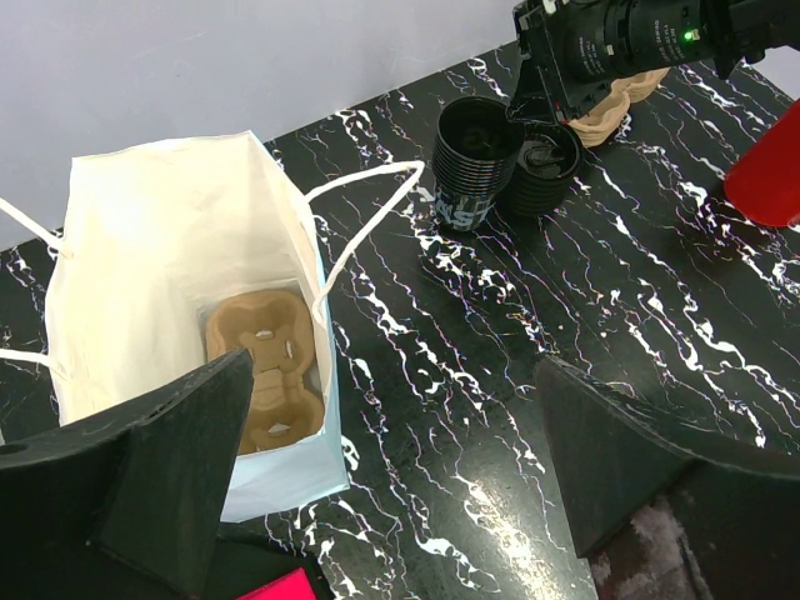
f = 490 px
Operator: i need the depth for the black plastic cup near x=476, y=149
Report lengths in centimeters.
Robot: About 55.4 cm
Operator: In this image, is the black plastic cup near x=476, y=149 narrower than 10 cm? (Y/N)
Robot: Y
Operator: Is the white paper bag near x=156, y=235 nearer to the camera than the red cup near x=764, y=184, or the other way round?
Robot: The white paper bag
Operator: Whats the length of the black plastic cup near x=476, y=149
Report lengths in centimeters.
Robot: About 14.5 cm
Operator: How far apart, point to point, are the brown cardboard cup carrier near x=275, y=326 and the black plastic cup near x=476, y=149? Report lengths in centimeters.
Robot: About 30.0 cm
